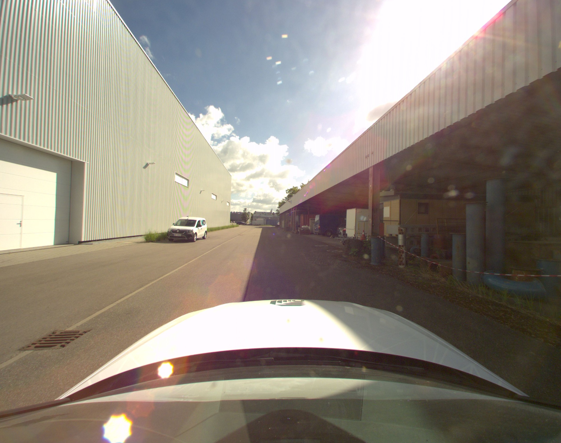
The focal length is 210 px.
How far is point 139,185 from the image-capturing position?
53.2ft

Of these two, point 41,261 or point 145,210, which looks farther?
point 145,210

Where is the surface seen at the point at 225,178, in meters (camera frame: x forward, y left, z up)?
(51.90, 14.51, 10.07)

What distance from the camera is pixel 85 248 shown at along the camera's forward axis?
10096 millimetres

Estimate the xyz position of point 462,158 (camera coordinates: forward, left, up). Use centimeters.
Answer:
(1153, -978, 333)

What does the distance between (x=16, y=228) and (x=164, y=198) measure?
1199 cm

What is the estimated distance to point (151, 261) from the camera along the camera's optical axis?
320 inches

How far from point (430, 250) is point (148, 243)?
48.6ft

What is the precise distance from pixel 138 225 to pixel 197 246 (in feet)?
23.4

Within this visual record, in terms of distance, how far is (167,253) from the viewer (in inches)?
395

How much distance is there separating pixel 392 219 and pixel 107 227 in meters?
16.8

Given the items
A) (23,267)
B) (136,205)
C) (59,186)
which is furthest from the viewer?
(136,205)

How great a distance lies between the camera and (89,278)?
5.56 metres

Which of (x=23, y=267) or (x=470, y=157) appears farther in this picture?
(x=470, y=157)

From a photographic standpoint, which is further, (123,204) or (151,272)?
(123,204)

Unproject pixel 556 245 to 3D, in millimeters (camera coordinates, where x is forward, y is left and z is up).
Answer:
(4784, -6195, -570)

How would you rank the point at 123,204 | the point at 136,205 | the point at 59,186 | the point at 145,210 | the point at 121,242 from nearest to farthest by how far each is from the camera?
the point at 59,186 < the point at 121,242 < the point at 123,204 < the point at 136,205 < the point at 145,210

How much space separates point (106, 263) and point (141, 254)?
185 centimetres

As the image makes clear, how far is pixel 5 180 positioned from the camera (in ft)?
27.7

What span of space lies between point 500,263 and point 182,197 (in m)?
26.7

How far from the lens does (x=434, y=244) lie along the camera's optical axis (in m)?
7.28

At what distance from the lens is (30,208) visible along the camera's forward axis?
30.6 feet

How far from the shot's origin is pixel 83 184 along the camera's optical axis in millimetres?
11357
